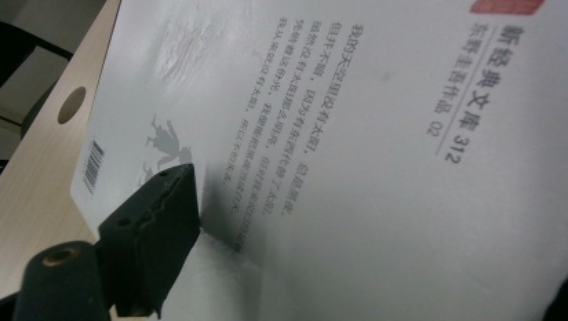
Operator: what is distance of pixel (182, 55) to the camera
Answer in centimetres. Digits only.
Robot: 11.9
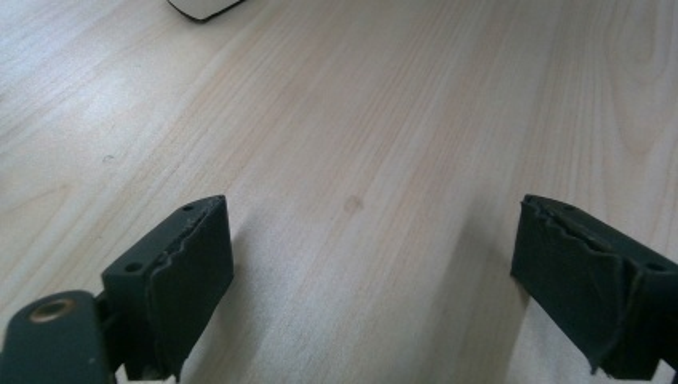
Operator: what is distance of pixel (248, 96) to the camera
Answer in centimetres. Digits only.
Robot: 13.1
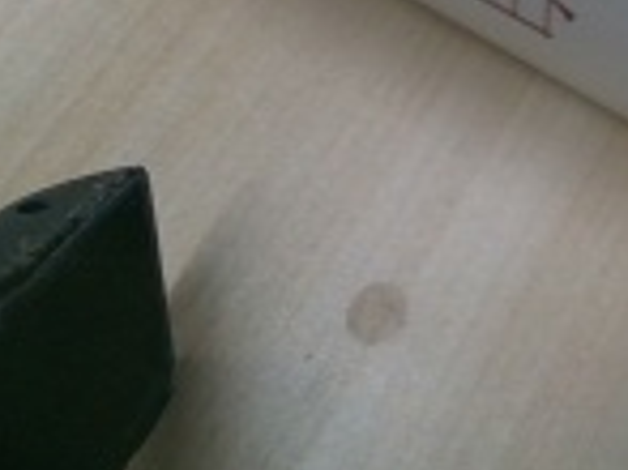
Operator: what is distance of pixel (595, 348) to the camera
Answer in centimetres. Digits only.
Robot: 9.5
